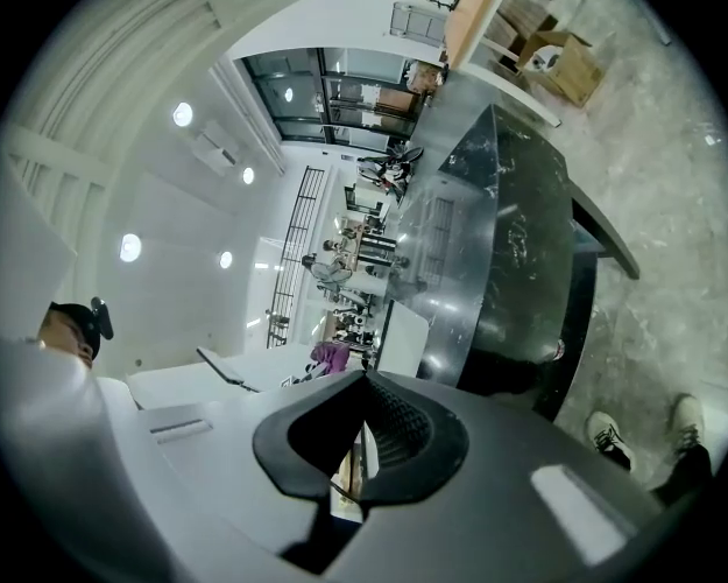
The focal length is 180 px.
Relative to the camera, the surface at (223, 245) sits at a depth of 4.492 meters.
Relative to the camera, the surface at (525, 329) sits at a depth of 0.143 meters.
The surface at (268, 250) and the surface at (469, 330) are 6.973 meters apart.
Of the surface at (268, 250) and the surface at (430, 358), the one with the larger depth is the surface at (268, 250).
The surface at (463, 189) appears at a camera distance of 0.201 meters.
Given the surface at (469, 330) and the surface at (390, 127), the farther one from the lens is the surface at (390, 127).
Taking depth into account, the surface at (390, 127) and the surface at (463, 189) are 5.501 meters apart.
